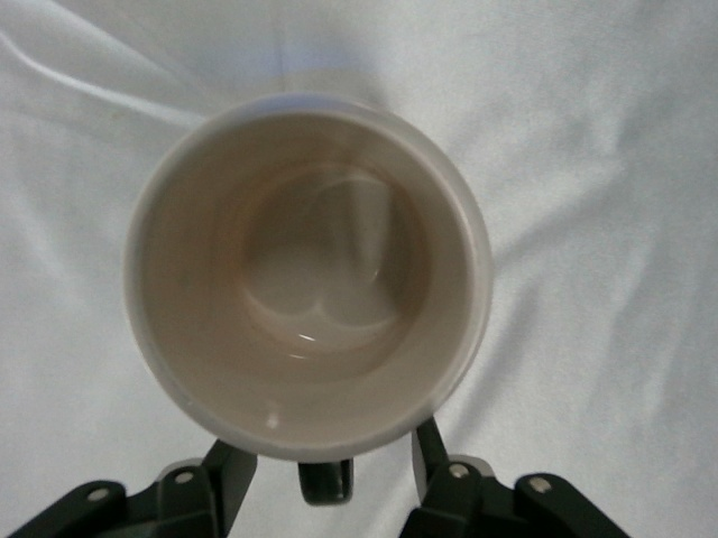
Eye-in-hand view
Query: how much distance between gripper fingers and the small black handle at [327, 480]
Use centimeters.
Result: 4.4
